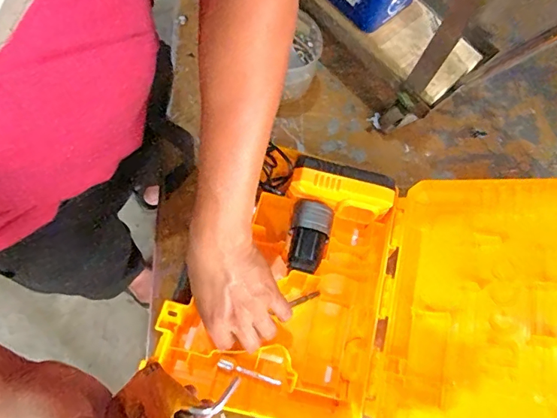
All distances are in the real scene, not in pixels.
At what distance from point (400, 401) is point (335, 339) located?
0.106m

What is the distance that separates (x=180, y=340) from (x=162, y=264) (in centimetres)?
10.2

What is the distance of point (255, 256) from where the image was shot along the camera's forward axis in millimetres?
469

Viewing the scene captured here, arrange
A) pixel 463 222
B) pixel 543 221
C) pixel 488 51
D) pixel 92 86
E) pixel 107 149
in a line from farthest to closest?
pixel 488 51
pixel 463 222
pixel 543 221
pixel 107 149
pixel 92 86

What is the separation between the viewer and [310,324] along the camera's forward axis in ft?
1.869

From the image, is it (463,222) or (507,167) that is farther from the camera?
(507,167)

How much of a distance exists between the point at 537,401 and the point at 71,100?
1.647ft

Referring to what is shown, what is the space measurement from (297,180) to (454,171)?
0.270 meters

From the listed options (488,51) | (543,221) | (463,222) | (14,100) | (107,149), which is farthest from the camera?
(488,51)

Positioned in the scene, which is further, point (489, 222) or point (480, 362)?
point (489, 222)

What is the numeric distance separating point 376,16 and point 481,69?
0.200 m

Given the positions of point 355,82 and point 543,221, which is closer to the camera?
point 543,221

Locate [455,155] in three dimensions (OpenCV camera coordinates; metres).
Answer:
(0.278, -0.084, 0.687)

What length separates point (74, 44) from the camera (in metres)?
0.322

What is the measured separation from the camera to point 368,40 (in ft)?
2.136

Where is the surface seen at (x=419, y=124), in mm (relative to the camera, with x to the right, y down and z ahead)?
(225, -134, 698)

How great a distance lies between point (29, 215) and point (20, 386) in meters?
0.206

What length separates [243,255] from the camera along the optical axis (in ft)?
1.480

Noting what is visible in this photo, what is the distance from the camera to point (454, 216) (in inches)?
21.83

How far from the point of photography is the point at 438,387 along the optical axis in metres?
0.484

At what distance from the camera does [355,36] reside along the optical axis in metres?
0.655

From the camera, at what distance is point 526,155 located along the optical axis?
0.704 meters

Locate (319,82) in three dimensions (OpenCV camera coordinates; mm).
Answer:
(67, -200, 709)
